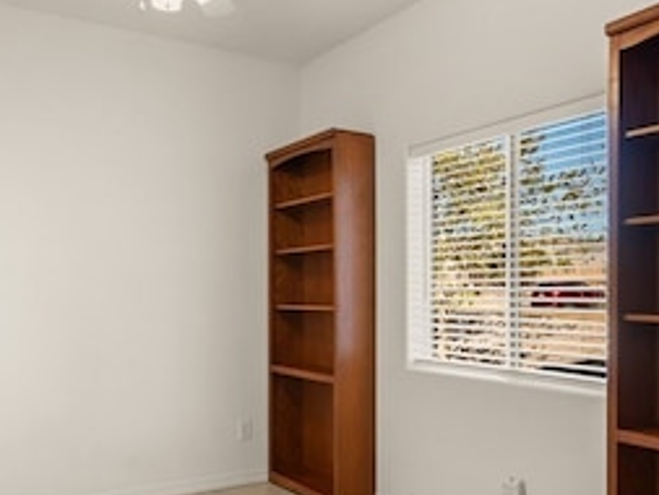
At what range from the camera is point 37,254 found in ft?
12.4

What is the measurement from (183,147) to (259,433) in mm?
1983

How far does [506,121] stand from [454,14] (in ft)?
2.35

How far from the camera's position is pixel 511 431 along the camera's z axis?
3058 millimetres

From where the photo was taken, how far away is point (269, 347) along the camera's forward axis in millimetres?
4444

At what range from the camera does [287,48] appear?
4.52m

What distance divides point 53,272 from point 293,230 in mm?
1562

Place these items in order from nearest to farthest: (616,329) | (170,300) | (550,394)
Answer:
(616,329), (550,394), (170,300)

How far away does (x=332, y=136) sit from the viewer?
395cm

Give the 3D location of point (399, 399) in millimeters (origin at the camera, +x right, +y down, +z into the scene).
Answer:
(394, 885, 3720)

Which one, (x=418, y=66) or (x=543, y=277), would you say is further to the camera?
(x=418, y=66)

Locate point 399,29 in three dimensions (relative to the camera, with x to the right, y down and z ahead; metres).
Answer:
(0.39, -1.20, 3.93)

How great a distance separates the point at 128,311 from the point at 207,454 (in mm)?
1080

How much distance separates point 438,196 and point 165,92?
188 centimetres

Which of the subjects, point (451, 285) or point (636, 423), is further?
point (451, 285)

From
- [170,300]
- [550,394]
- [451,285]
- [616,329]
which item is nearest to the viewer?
[616,329]

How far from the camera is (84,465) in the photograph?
3813 mm

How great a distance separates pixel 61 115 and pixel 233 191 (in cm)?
116

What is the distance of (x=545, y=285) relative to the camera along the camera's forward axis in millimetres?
3019

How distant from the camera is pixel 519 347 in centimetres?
312

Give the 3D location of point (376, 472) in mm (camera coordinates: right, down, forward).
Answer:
(274, 1363, 3857)

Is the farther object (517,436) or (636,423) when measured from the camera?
(517,436)

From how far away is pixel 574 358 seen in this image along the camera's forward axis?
9.35ft
